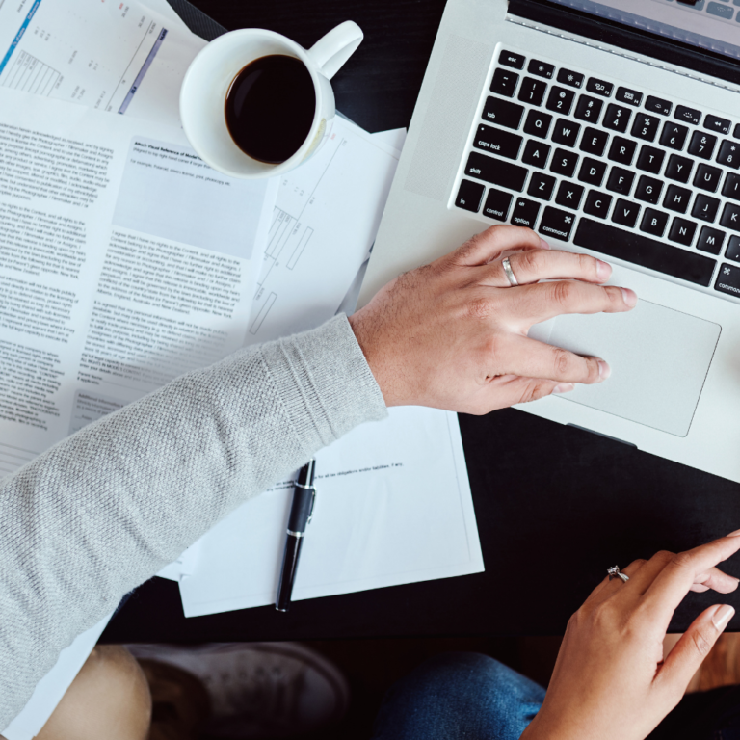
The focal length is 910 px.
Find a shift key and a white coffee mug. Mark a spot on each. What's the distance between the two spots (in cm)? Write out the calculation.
Shift key: at (495, 171), depth: about 58.3 cm
White coffee mug: at (221, 78), depth: about 58.4 cm
Difference across the image: about 18.6 cm
Depth difference = 58.4 - 58.3 = 0.1 cm
Straight-line distance = sqrt(difference across the image^2 + depth difference^2) = sqrt(18.6^2 + 0.1^2) = 18.6 cm
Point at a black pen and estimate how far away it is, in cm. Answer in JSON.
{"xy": [296, 531], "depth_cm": 61.8}
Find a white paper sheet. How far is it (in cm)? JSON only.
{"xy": [351, 522], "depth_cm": 62.7}
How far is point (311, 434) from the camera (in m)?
0.57
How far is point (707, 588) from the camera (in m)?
0.62
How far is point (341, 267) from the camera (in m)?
0.62
